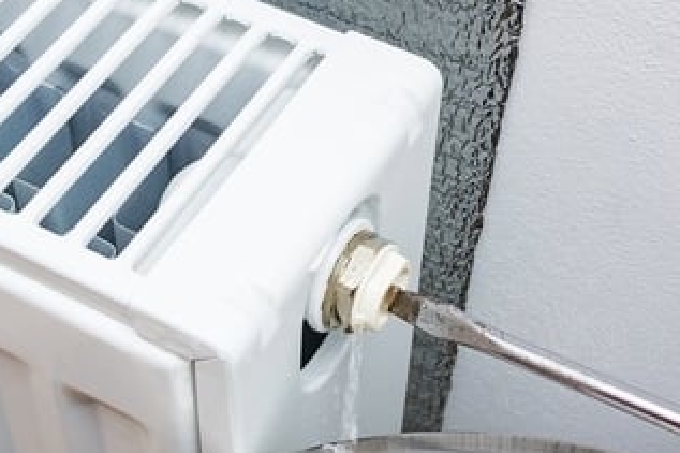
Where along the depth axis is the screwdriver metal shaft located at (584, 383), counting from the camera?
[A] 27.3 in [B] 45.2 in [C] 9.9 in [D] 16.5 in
D
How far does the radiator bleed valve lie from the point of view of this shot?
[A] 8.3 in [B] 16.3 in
B
